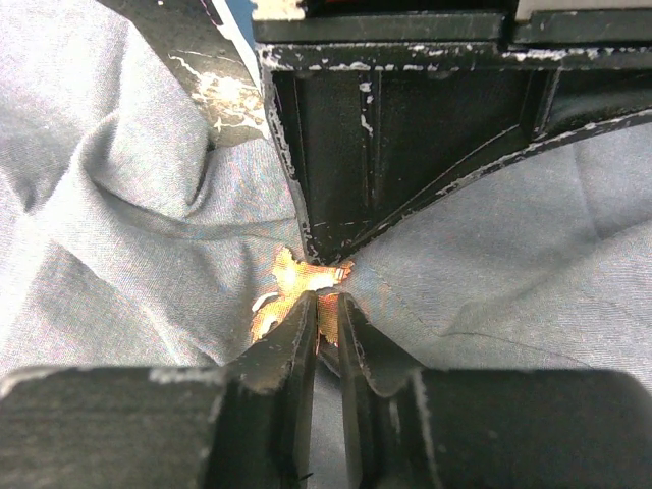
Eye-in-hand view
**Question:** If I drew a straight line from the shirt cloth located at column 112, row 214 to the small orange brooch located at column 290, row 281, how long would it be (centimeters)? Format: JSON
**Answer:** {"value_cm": 6.5}

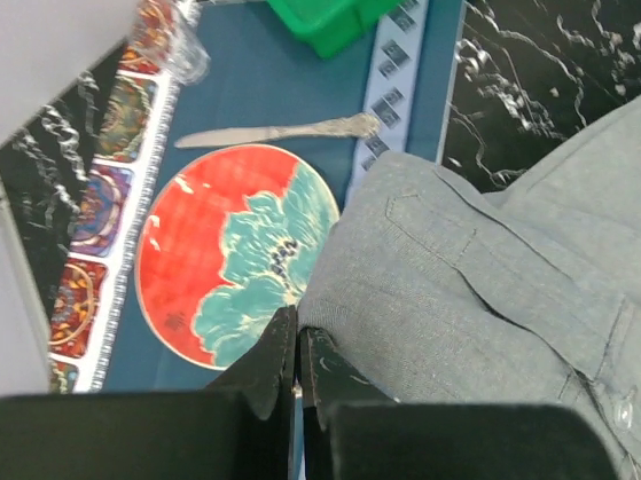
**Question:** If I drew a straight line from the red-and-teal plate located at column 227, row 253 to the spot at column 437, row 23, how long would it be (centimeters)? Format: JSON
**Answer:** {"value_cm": 30.7}

